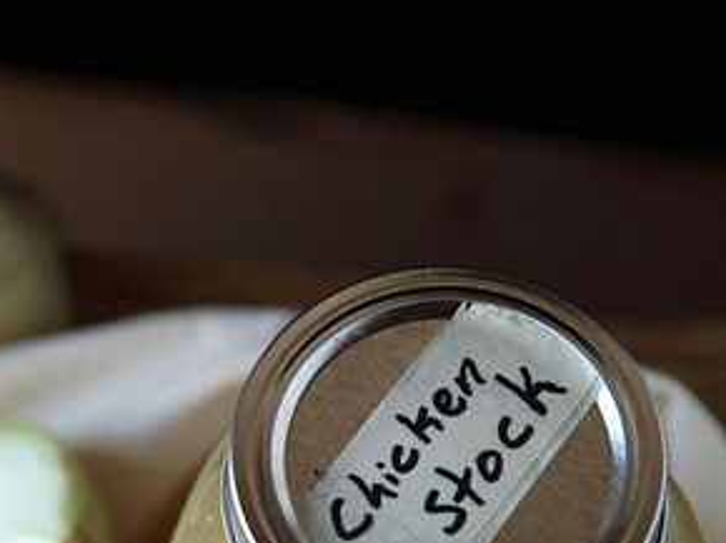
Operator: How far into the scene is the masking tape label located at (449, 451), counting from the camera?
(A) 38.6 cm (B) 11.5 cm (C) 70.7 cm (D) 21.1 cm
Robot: (A)
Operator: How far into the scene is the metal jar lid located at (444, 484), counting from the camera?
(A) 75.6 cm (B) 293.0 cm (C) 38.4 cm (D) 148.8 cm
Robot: (C)
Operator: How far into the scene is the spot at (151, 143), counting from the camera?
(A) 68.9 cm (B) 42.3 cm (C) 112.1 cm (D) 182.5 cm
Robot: (A)
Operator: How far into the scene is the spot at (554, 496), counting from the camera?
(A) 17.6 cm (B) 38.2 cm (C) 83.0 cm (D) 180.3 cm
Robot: (B)
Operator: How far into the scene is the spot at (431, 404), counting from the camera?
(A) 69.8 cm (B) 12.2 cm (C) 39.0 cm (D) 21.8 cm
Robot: (C)
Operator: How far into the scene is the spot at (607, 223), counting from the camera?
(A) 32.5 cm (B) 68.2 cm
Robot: (B)
